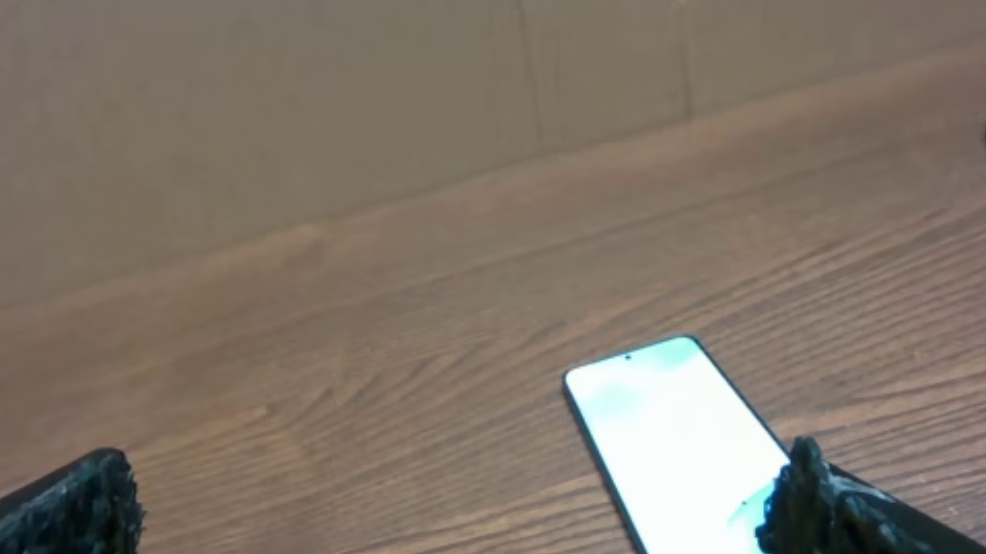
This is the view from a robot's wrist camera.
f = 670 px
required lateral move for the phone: Right.
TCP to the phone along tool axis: 16.2 cm.
